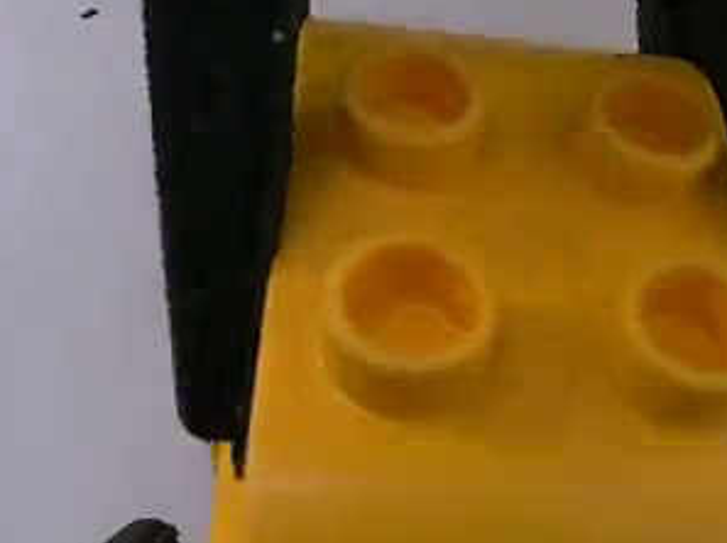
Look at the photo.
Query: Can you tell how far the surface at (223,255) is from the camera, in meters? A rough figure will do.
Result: 0.07 meters
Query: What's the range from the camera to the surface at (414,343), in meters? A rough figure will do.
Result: 0.06 meters
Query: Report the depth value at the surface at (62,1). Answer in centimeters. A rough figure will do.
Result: 19 centimeters
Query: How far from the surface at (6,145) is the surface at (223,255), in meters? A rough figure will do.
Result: 0.11 meters
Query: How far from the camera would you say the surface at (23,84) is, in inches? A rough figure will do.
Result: 7 inches
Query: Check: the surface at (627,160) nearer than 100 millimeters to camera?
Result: yes
